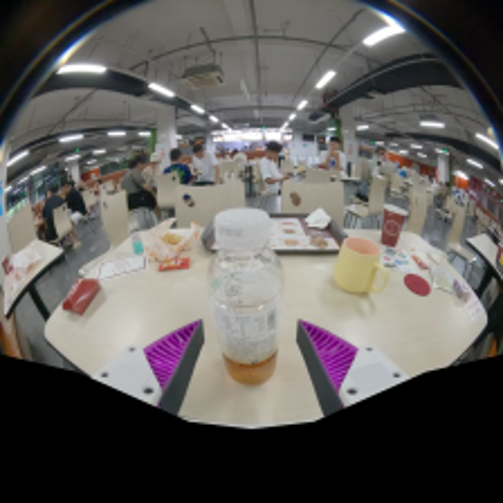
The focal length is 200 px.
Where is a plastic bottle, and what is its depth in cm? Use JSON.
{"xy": [245, 277], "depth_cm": 13.9}
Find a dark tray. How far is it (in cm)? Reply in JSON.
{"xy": [333, 232], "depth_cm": 59.8}
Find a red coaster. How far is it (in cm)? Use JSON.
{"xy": [414, 284], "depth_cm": 35.2}
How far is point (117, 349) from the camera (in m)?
0.236
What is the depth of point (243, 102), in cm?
562.5
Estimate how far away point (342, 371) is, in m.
0.080
